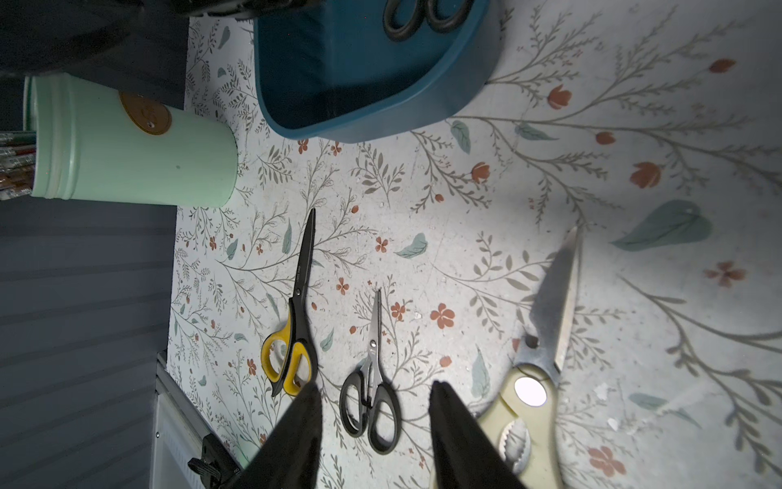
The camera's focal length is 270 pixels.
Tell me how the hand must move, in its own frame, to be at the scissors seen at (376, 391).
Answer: left: 0.4 centimeters, down: 11.3 centimeters, forward: 8.5 centimeters
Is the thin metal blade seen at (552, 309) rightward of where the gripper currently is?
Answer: yes
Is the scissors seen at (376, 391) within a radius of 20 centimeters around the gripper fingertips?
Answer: yes
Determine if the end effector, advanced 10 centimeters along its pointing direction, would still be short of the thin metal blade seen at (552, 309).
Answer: no
